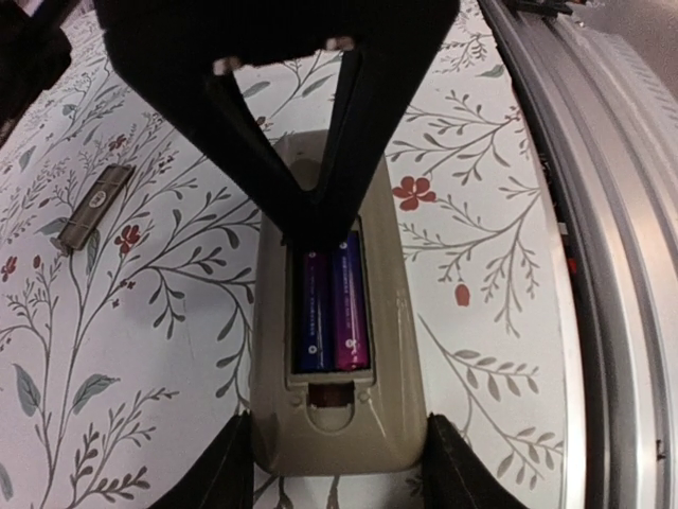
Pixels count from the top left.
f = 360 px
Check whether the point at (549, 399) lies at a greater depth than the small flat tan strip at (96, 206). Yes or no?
no

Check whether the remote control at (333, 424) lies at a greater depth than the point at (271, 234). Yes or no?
no

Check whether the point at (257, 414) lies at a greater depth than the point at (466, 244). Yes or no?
no

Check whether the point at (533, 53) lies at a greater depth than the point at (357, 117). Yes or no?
yes

